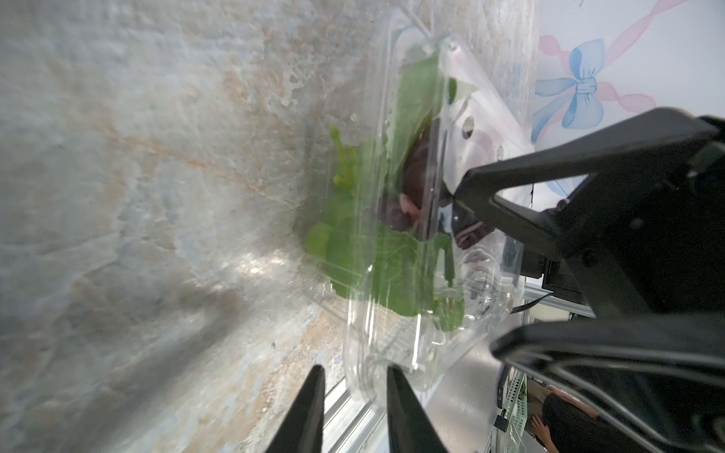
the point at (139, 335) range from camera (cm) = 8.8
closer one (the point at (347, 87), the point at (568, 70)) = point at (347, 87)
which nearer the point at (281, 113) or the point at (184, 256) = point at (184, 256)
measured depth of the point at (337, 316) (cm) = 15.9
